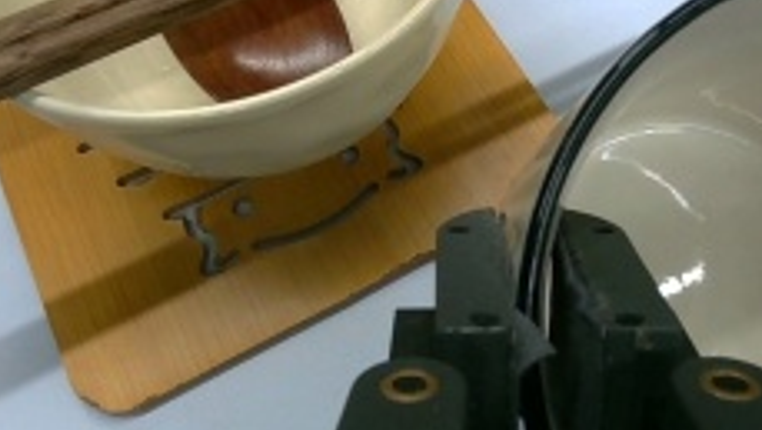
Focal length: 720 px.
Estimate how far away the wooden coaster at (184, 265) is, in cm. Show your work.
True span: about 14.0 cm
Opposite edges: (35, 269), (535, 97)
Apparent span = sqrt((535 - 35)^2 + (269 - 97)^2) = 529 px
Depth = focal length * true span / apparent span = 720 * 14.0 / 529 = 19.1 cm
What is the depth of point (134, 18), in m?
0.125
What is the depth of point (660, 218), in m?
0.172
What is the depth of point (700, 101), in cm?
16.3
